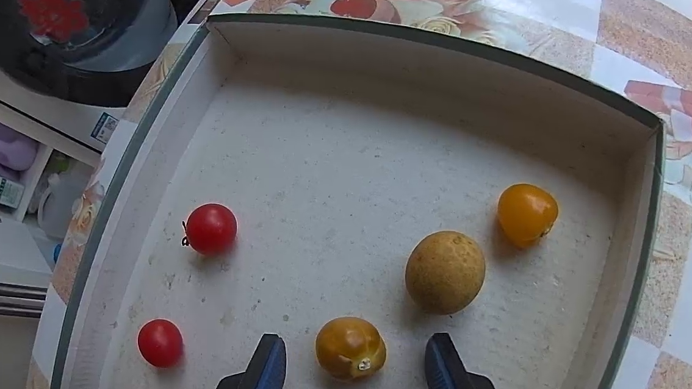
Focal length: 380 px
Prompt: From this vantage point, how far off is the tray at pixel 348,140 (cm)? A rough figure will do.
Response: About 15 centimeters.

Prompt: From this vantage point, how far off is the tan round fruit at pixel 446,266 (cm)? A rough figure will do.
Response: About 11 centimeters.

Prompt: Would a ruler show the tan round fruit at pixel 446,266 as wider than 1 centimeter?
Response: Yes.

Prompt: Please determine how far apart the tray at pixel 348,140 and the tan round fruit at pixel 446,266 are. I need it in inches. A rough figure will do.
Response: About 3 inches.

